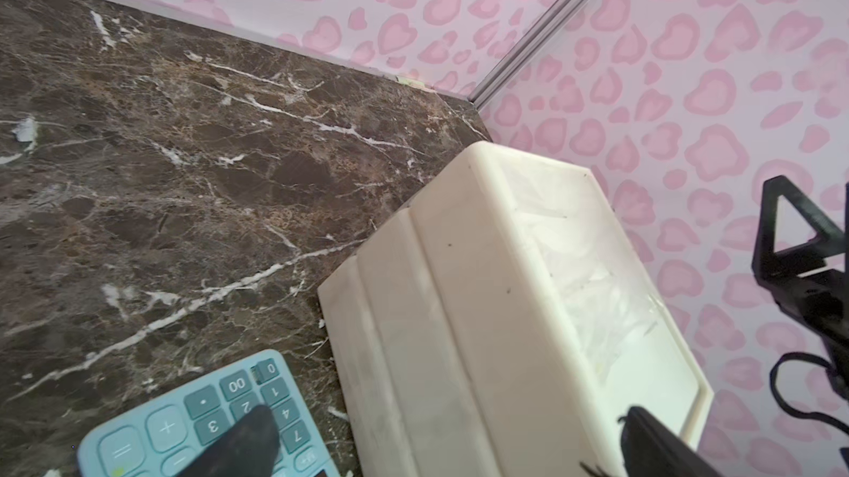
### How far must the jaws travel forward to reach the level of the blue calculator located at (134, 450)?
Approx. 6.7 cm

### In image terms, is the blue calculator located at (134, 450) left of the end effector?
Yes

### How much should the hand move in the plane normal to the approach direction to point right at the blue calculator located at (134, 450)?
18.1 cm to the left, then 11.8 cm down

